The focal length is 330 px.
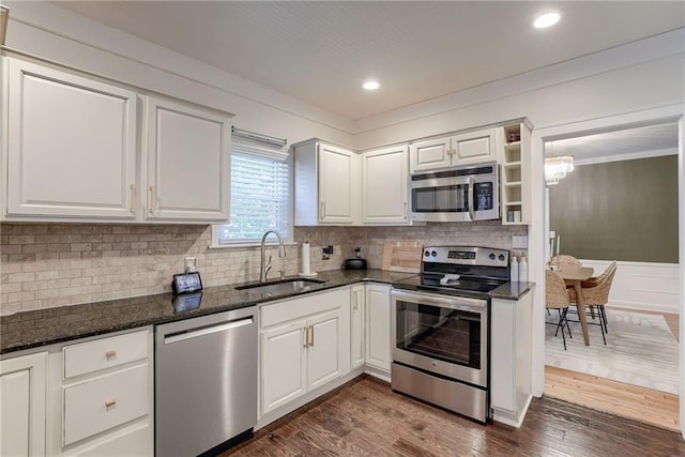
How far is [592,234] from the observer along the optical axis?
591cm

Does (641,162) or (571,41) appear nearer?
(571,41)

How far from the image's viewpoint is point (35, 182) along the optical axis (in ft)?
5.41

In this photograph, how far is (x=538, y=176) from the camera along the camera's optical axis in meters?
2.75

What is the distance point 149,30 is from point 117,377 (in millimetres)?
2108

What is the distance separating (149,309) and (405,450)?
1778 mm

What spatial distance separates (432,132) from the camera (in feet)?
11.1

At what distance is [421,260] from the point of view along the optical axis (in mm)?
3434

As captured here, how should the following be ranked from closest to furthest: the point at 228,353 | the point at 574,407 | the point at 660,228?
the point at 228,353 → the point at 574,407 → the point at 660,228

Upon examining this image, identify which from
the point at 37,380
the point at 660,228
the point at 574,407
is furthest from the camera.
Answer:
the point at 660,228

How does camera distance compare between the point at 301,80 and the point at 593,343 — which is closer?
the point at 301,80

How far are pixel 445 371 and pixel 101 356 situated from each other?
2226mm

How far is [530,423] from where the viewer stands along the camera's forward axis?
2.38 m

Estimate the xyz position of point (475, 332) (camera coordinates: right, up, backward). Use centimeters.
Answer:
(97, -75, -242)

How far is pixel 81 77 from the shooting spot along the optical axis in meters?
1.78

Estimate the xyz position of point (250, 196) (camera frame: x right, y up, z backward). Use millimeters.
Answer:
(-828, 290, -3018)

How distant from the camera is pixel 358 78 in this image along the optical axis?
9.45ft

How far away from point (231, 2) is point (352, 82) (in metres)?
1.28

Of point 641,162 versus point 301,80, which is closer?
point 301,80

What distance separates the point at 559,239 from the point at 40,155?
23.6 feet

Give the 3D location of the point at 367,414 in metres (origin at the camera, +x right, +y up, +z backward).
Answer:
(0.19, -1.41, -2.52)

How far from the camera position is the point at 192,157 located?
2227 millimetres

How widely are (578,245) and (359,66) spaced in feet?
18.3
